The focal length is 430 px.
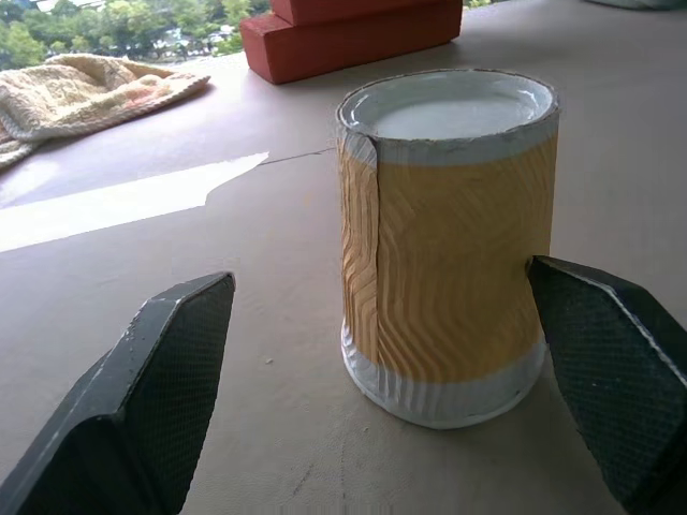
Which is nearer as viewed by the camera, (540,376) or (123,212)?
(540,376)

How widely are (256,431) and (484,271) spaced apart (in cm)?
8.0

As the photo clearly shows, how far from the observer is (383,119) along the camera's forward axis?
10.9cm

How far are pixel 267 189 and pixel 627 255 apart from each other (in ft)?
0.581

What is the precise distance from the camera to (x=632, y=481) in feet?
0.206

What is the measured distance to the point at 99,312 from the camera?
17.3cm

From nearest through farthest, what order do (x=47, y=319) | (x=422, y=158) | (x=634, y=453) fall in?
(x=634, y=453) < (x=422, y=158) < (x=47, y=319)

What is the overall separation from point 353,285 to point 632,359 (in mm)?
68

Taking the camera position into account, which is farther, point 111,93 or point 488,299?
point 111,93

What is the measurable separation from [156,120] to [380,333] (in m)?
0.324

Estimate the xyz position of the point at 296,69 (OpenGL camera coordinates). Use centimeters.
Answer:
(-4.3, 17.1, -38.3)

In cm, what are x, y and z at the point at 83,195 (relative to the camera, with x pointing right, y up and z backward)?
(-16.3, 3.8, -26.1)

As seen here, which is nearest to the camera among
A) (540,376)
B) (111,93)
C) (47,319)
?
(540,376)

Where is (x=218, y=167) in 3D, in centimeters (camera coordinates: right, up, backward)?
(-8.0, 5.7, -27.0)

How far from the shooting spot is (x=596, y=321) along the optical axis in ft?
0.241

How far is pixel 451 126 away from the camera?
10.1cm

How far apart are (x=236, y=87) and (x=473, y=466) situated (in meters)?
0.386

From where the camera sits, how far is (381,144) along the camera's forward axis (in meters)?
0.091

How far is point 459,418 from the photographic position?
0.116 meters

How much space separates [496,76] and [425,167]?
0.159 ft

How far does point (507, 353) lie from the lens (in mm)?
112

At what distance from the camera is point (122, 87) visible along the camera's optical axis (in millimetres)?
383
